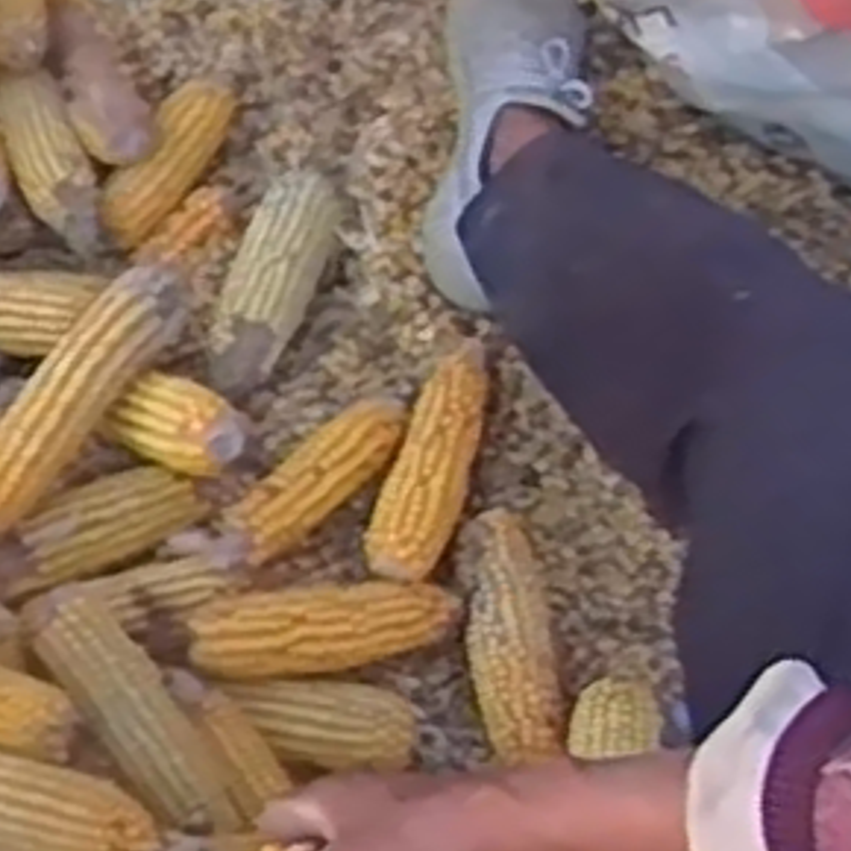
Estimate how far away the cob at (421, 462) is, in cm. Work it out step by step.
Edges: (478, 341), (393, 580)
Real size ~ 14.9 cm
Apparent size = sqrt((478 - 393)**2 + (580 - 341)**2) = 254 px
Focal length ~ 1690 px
Depth = focal length * real size / apparent size = 1690 * 14.9 / 254 = 99.1 cm
